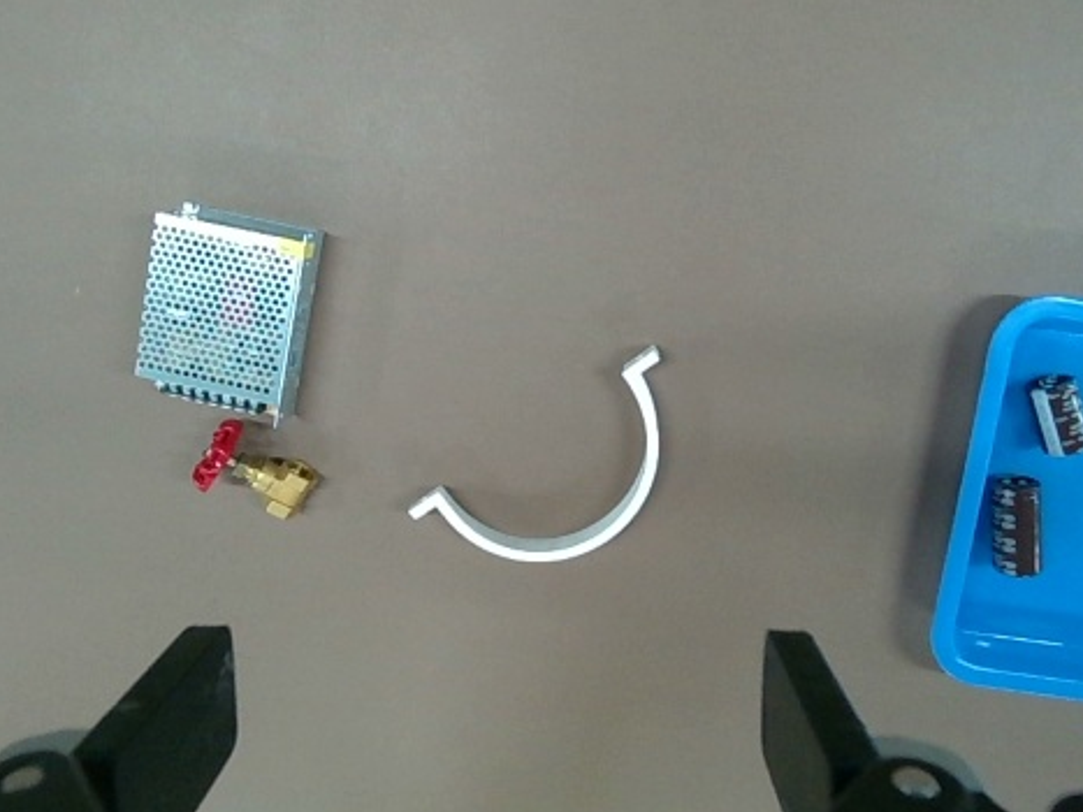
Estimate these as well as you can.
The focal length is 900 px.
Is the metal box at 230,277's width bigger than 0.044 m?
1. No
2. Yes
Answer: 2
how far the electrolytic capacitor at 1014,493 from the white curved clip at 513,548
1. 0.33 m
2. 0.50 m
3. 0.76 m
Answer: 1
